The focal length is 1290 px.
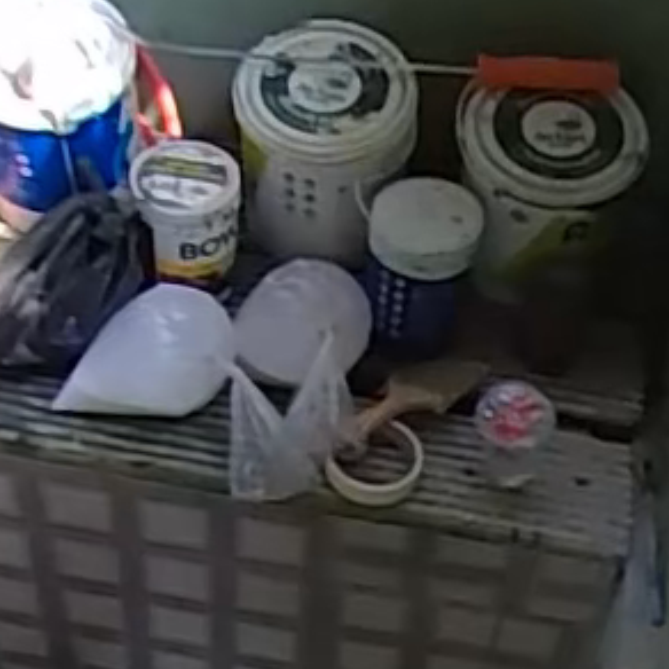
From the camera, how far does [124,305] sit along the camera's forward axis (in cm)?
125.6

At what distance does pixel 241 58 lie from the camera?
1324 mm

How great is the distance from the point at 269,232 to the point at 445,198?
0.685 feet

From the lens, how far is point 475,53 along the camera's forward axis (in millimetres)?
1322

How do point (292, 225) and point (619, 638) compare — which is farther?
point (292, 225)

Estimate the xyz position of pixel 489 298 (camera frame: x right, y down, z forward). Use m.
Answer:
(0.173, -0.038, 1.444)

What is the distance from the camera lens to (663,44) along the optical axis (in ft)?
4.174

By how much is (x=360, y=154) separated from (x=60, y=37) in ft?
1.024

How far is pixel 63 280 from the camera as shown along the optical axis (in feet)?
4.168

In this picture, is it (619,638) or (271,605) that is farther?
(271,605)

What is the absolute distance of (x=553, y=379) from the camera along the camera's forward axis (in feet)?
4.466

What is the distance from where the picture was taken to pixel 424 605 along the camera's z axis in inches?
52.56

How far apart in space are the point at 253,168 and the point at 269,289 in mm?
169

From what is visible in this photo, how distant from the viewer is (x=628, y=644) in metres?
1.175

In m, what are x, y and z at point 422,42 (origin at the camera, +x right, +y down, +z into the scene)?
(0.089, -0.291, 1.334)

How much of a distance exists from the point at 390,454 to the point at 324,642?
293 millimetres

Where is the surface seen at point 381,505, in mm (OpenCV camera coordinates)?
(46, 165, 1233)

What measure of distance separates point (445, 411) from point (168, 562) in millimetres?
337

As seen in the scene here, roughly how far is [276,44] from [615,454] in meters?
0.537

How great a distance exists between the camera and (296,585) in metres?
1.345
